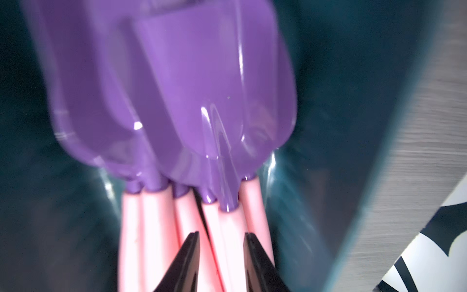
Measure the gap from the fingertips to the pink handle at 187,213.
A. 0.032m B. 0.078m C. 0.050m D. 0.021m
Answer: A.
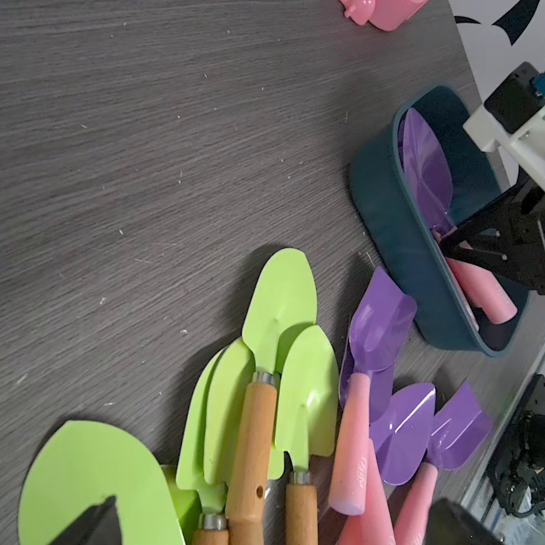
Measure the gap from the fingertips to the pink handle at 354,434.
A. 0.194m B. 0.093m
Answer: A.
